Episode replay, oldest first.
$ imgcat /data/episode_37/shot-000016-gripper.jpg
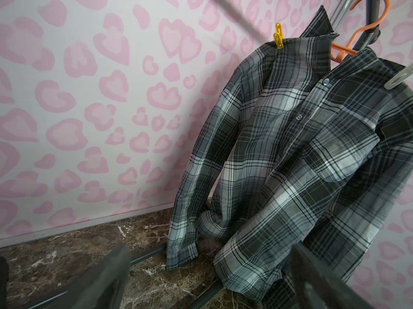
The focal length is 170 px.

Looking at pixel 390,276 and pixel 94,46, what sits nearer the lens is pixel 94,46.
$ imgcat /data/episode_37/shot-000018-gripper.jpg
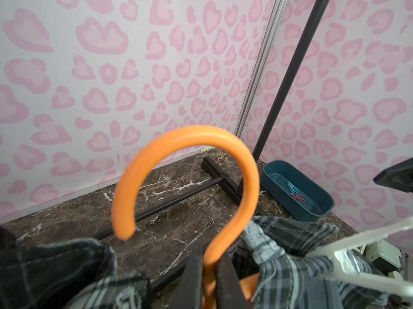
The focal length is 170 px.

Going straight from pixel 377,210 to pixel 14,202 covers 108.5 centimeters.
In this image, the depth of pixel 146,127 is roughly 56.6 centimeters.
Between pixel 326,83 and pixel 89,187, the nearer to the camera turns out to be pixel 89,187.
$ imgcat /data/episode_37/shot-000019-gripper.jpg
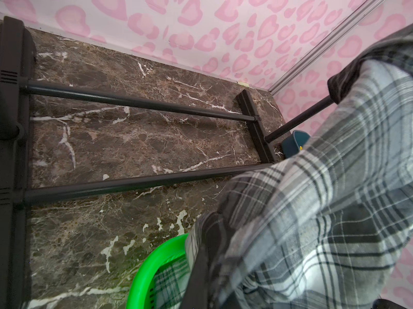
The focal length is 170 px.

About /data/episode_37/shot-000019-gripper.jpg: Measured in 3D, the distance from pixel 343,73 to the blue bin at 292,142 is 51.2 centimeters.
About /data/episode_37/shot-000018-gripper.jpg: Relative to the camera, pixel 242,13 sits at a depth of 57.9 centimeters.
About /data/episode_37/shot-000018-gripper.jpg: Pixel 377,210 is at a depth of 59.8 centimeters.
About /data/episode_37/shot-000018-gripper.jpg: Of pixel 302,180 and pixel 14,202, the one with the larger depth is pixel 302,180.
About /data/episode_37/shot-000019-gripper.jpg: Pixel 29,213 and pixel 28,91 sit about 16.2 centimeters from each other.
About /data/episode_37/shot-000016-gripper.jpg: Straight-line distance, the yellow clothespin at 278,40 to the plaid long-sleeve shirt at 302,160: 23.1 centimeters.
